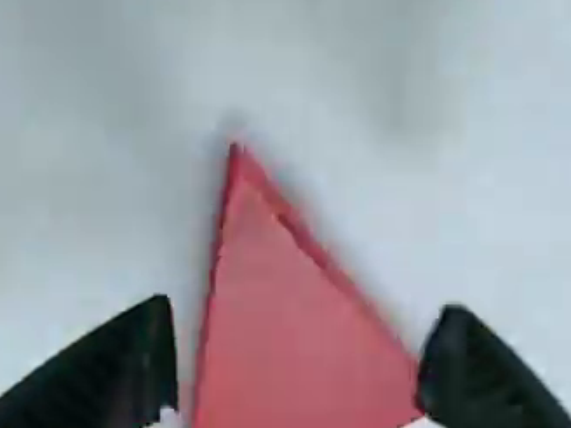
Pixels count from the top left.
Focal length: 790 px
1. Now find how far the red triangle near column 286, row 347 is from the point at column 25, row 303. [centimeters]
5.5 centimeters
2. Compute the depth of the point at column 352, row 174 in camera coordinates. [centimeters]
15.0 centimeters
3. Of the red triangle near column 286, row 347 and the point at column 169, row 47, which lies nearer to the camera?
the point at column 169, row 47
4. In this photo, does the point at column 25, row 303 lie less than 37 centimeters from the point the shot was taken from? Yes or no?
yes
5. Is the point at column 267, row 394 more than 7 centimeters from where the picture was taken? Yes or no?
yes
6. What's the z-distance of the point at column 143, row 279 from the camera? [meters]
0.157 meters
